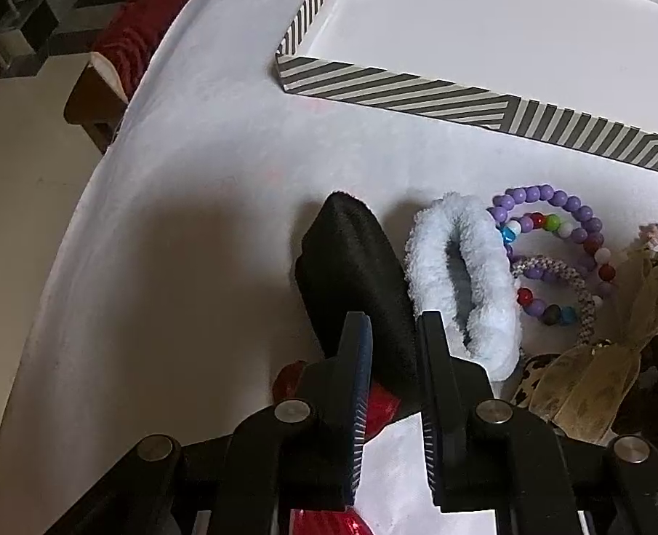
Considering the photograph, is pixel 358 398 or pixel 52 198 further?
pixel 52 198

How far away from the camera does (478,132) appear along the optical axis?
0.852 feet

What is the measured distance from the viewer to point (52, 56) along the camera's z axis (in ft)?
4.971

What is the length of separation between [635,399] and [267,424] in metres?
0.195

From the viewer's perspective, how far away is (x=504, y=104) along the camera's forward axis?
23.1 centimetres

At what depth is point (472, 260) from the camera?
18.3 centimetres

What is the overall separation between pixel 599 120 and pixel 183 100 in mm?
279

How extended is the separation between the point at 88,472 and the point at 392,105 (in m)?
0.294

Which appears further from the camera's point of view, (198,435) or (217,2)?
(217,2)

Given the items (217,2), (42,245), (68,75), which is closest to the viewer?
(217,2)

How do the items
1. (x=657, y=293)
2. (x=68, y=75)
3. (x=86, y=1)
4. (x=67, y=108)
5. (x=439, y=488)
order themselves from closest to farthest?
(x=439, y=488) < (x=657, y=293) < (x=67, y=108) < (x=68, y=75) < (x=86, y=1)

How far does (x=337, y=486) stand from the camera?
7.1cm

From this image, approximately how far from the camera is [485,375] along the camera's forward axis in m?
0.092

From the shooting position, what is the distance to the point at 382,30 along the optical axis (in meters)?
0.300

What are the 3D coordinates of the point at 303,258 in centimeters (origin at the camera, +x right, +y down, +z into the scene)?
(-1.2, -0.4, 21.5)

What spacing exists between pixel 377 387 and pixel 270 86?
216 millimetres

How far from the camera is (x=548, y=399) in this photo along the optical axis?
17.6 cm

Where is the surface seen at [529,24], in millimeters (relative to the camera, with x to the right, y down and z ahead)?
(155, -191, 289)

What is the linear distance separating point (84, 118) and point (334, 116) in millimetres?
748

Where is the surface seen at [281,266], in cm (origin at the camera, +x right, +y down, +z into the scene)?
(-2.6, 0.0, 24.5)

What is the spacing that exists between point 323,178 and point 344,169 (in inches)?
0.55

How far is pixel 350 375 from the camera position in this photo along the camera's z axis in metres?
0.095

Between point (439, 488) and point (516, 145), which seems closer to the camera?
point (439, 488)
